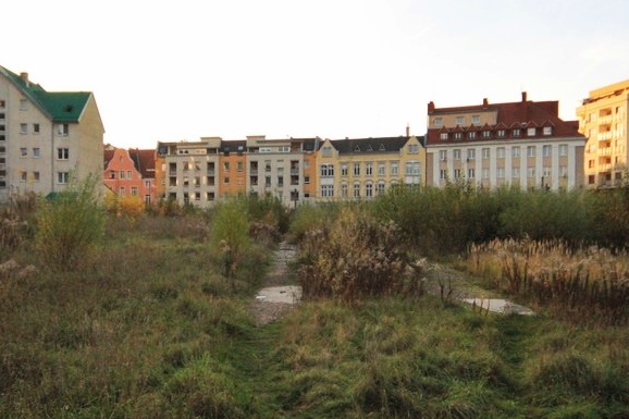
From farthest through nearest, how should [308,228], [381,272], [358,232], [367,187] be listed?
[367,187]
[308,228]
[358,232]
[381,272]

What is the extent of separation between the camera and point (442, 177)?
62497mm

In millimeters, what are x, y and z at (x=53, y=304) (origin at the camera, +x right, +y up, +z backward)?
(-2925, -1063, -5340)

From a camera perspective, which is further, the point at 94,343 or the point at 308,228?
the point at 308,228

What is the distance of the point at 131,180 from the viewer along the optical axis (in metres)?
69.2

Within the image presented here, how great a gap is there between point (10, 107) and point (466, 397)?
51.7m

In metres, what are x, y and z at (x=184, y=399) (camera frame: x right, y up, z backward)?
(-0.88, -1.29, -3.27)

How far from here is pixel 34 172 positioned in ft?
147

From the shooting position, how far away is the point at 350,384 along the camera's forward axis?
384 cm

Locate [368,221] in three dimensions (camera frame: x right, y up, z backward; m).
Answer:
(1.12, -0.25, -10.34)

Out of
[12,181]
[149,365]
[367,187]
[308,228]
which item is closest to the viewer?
[149,365]

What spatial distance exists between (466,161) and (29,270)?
60.5 m

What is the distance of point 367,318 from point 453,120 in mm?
65632

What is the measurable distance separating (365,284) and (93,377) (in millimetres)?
4294

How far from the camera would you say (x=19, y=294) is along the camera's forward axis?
5.30 meters

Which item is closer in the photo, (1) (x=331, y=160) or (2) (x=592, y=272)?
(2) (x=592, y=272)

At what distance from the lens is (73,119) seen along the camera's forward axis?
44.4 m

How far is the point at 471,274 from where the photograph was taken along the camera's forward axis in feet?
32.4

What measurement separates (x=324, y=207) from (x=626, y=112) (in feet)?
209

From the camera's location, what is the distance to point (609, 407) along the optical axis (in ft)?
11.9

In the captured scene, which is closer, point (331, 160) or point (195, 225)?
point (195, 225)

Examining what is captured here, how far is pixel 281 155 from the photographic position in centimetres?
6889

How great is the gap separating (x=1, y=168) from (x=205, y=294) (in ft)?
154
